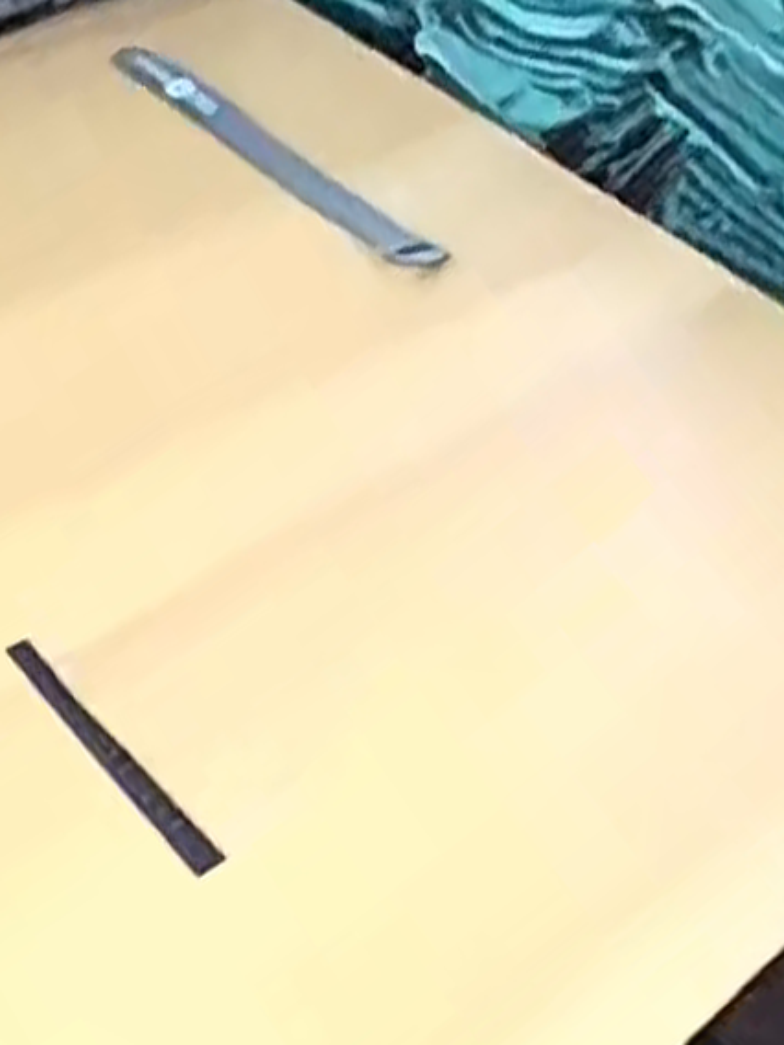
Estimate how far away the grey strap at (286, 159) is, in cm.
58.8
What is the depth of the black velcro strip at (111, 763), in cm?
38.5
